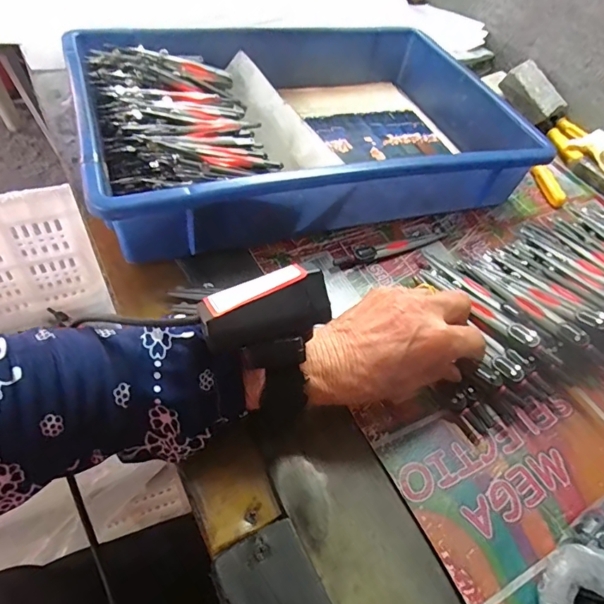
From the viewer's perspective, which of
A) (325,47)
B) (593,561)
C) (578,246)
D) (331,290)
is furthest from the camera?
(325,47)

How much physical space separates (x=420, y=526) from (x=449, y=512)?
2.2 centimetres

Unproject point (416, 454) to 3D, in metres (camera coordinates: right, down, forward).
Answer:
(0.077, 0.103, 0.299)

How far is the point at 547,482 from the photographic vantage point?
0.300m

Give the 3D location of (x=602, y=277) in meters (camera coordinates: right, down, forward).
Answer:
(0.266, -0.022, 0.392)

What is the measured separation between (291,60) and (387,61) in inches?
5.56

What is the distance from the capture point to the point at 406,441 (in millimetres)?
303

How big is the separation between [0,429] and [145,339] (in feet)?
0.254

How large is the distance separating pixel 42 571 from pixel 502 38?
0.852m

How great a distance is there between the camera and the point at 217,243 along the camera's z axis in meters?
0.373

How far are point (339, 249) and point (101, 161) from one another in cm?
21.0

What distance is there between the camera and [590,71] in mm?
568

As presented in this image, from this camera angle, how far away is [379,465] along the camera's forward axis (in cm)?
29.1

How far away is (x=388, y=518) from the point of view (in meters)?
0.271

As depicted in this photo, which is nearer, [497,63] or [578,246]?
[578,246]

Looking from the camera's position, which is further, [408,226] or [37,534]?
[37,534]

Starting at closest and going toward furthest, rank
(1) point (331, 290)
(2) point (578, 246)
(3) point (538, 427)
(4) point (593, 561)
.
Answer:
1. (4) point (593, 561)
2. (3) point (538, 427)
3. (1) point (331, 290)
4. (2) point (578, 246)

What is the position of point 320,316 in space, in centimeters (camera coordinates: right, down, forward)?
(1.0, 0.8, 24.4)

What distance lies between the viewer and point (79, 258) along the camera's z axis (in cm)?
67.1

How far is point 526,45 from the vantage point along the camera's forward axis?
61.9 cm

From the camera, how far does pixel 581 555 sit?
23.8 centimetres

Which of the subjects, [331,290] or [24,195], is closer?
[331,290]

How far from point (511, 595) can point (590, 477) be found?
105 mm
